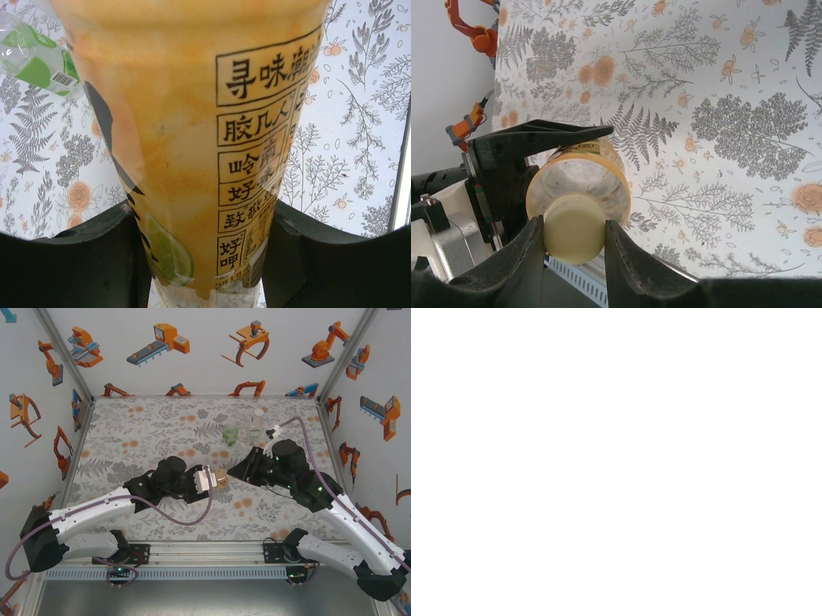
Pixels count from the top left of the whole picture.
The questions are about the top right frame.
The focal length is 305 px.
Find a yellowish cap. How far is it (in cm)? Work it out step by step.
Pixel: (573, 228)
Opposite edges: (575, 193), (575, 264)
Size in the image = 264 - 193 = 71 px
Physical size ≈ 3.3 cm
Distance from the camera = focal length × physical size / size in the image = 305 × 3.3 / 71 = 14.2 cm
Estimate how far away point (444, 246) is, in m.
0.159
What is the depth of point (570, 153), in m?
0.177
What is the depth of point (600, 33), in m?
0.487
